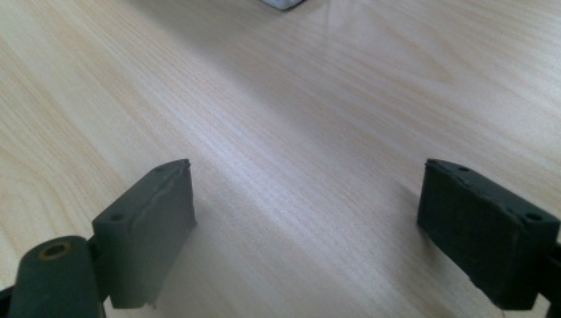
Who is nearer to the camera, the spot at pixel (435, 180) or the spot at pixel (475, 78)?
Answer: spot at pixel (435, 180)
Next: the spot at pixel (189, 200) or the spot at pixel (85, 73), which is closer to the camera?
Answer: spot at pixel (189, 200)
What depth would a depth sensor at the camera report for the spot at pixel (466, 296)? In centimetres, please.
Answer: 9.0
